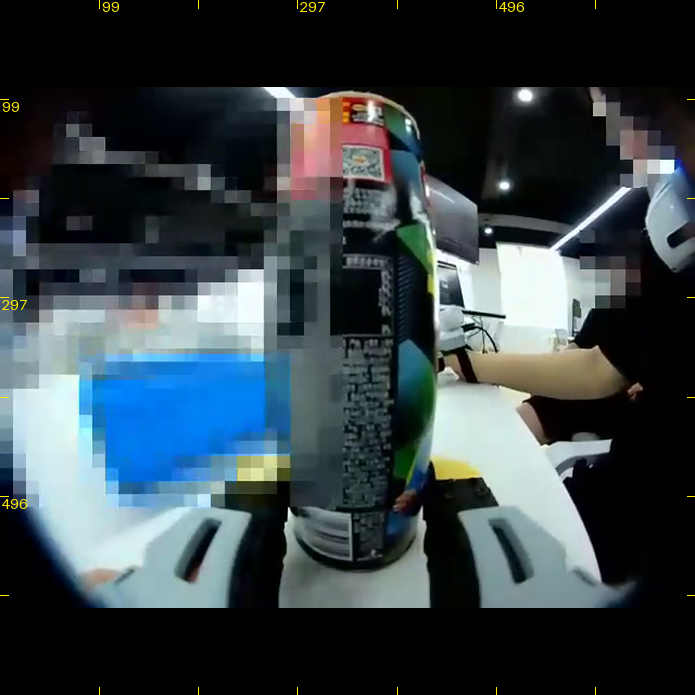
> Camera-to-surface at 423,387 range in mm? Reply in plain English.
As far as I can tell, the surface at 423,387 is 65mm from the camera.
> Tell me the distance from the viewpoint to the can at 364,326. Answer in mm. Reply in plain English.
The can at 364,326 has a depth from the camera of 59mm.
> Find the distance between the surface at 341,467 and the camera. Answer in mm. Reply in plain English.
The camera sees the surface at 341,467 at a depth of 63mm.
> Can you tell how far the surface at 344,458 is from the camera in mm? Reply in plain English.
The surface at 344,458 is at a depth of 63mm.
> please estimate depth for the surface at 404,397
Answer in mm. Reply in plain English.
The surface at 404,397 appears at a camera distance of 63mm.
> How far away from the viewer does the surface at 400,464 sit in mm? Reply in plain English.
The surface at 400,464 appears at a camera distance of 65mm.
